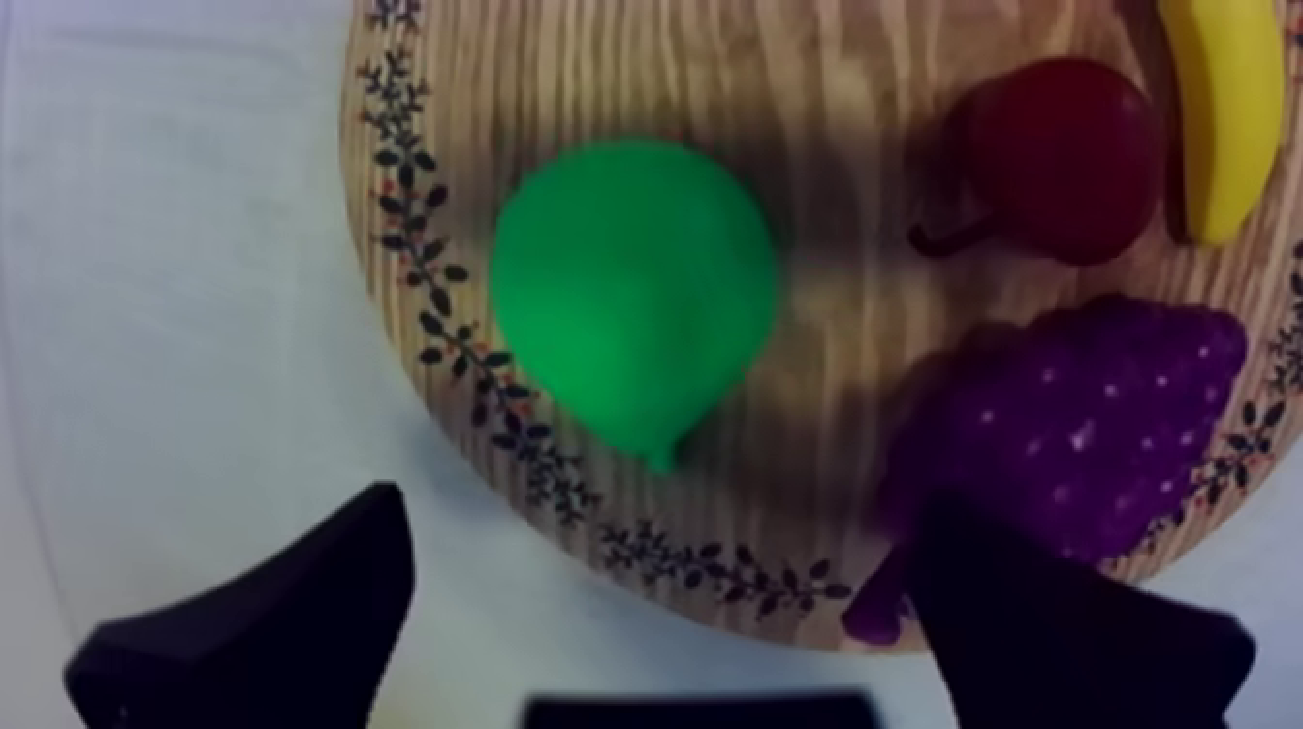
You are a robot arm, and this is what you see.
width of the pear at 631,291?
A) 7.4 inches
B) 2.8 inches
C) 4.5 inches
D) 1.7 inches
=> B
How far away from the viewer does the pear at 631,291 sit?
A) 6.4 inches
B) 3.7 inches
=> A
